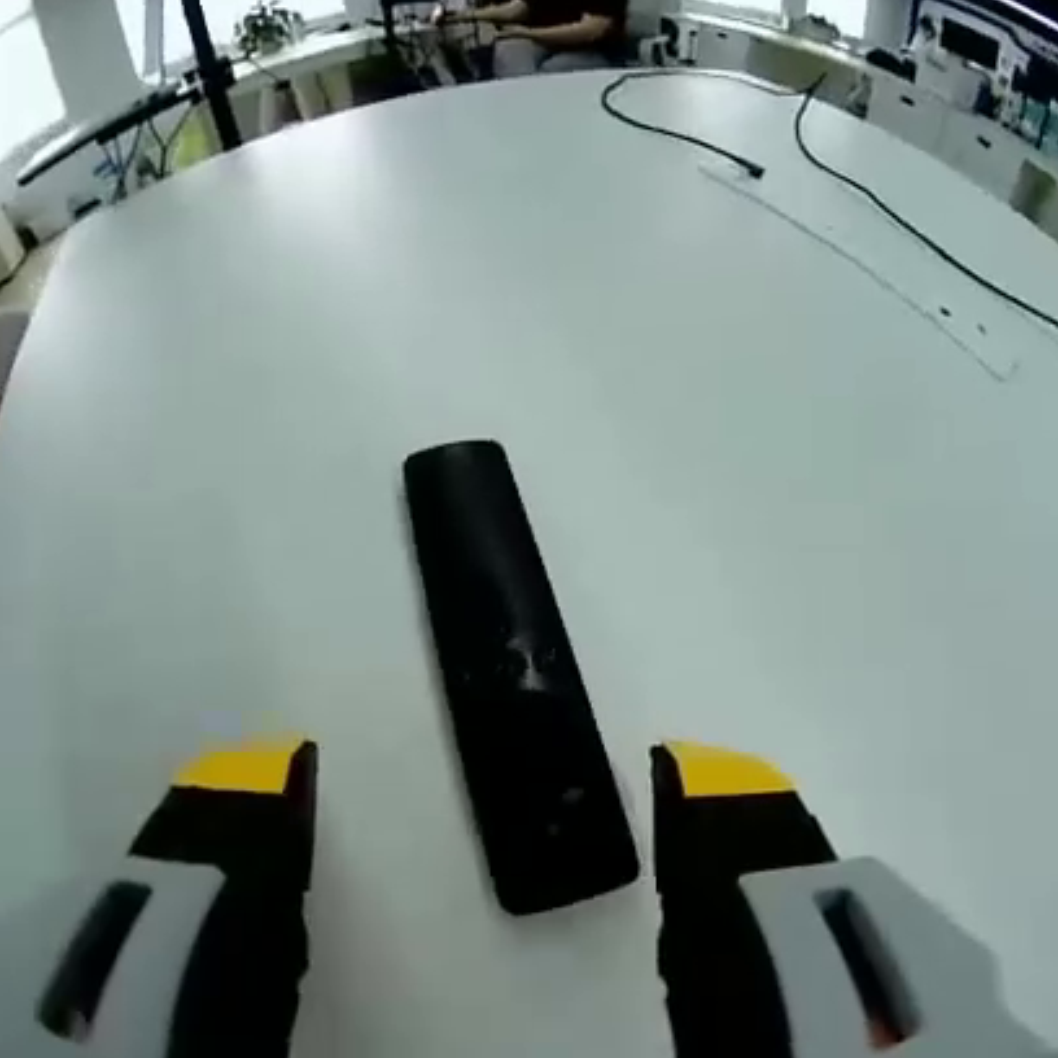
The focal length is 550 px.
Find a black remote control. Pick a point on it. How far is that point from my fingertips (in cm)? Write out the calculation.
Where the fingertips would meet: at (531, 725), depth ≈ 12.8 cm
Black remote control: at (556, 838), depth ≈ 11.5 cm
Ahead = object depth - fingertip depth = 11.5 - 12.8 = -1.3 cm
Right of the fingertips ≈ 0.6 cm
Down from the fingertips ≈ 2.7 cm
Distance = √(ahead² + right² + down²) = √((-1.3)² + 0.6² + 2.7²) = 3.1 cm
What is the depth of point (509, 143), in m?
0.42
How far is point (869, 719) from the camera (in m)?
0.13
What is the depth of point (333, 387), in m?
0.24
